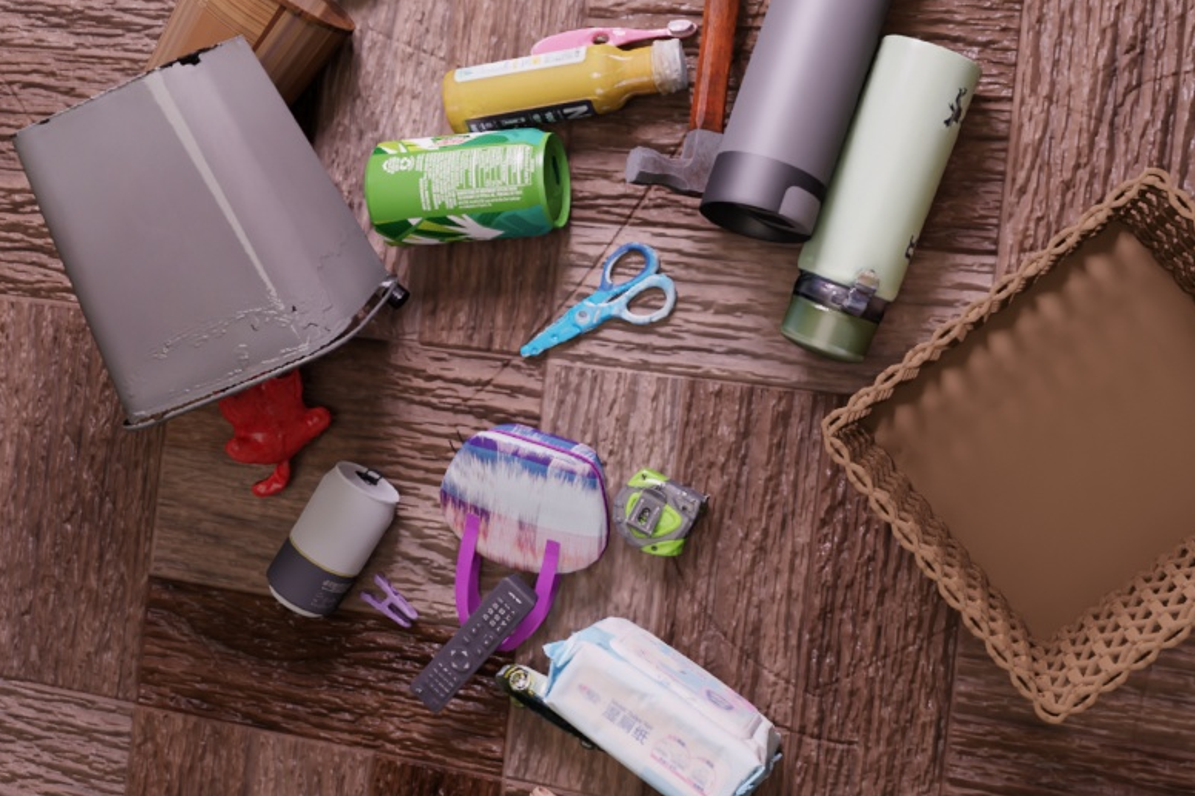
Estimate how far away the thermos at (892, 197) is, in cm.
101.5
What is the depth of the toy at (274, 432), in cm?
116.1
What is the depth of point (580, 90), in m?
1.069
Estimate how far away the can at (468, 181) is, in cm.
109.7
